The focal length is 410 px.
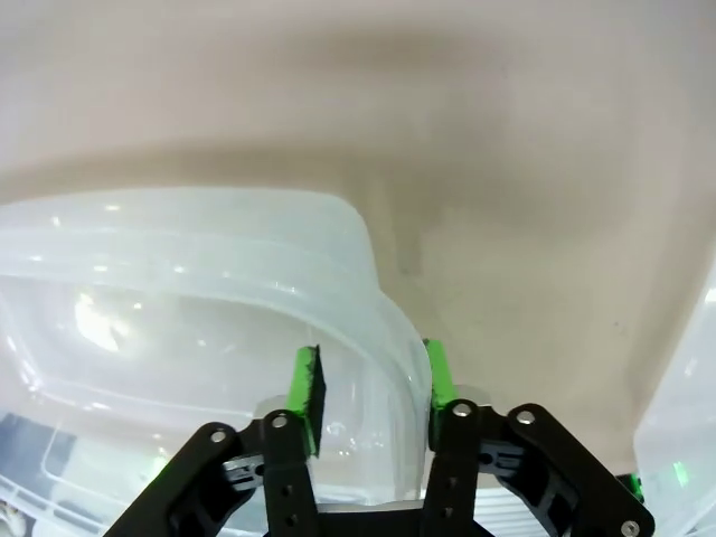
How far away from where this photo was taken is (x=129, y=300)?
0.634 feet

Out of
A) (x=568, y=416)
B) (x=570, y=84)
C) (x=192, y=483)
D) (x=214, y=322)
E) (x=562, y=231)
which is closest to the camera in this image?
(x=192, y=483)

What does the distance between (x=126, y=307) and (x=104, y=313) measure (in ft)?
0.067

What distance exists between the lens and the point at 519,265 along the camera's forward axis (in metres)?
0.172

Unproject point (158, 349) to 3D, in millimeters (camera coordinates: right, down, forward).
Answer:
(-112, 41, 208)

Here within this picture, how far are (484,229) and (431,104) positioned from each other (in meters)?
0.057

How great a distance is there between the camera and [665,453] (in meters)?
0.242

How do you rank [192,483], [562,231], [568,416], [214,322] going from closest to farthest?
[192,483], [562,231], [214,322], [568,416]

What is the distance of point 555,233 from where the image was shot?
162mm

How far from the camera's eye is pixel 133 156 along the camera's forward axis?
160mm

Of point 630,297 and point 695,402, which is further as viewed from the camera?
point 695,402

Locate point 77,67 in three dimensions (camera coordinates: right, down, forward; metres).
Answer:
(-0.129, -0.096, 0.138)

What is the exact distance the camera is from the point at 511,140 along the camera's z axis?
0.477 ft

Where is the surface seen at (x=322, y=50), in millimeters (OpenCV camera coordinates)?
(-13, -83, 135)

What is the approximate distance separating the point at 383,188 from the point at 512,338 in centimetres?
9.9

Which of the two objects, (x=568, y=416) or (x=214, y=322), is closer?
(x=214, y=322)

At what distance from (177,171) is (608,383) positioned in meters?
0.255

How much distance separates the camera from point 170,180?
0.541 feet

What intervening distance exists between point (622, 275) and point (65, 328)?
32.1 cm

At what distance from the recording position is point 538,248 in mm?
167

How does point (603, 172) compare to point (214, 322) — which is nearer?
point (603, 172)

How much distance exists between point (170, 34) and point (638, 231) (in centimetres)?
22.1

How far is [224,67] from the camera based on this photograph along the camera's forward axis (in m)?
0.139
